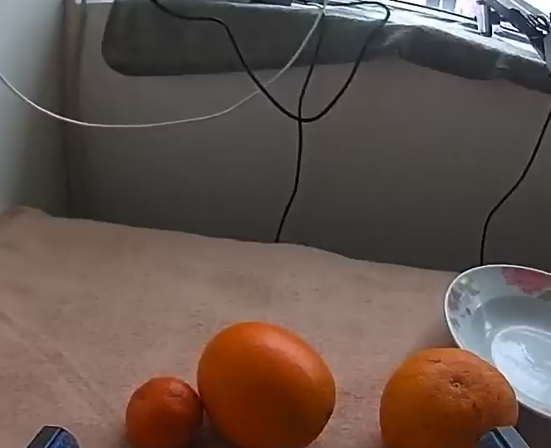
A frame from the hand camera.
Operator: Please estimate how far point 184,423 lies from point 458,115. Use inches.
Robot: Roughly 17 in.
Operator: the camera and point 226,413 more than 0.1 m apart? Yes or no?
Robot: Yes.
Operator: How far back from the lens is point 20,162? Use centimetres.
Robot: Roughly 48 cm.
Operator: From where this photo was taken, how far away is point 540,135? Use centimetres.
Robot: Roughly 48 cm.
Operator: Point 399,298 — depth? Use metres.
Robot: Roughly 0.39 m.
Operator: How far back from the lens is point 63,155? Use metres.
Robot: Roughly 0.58 m.
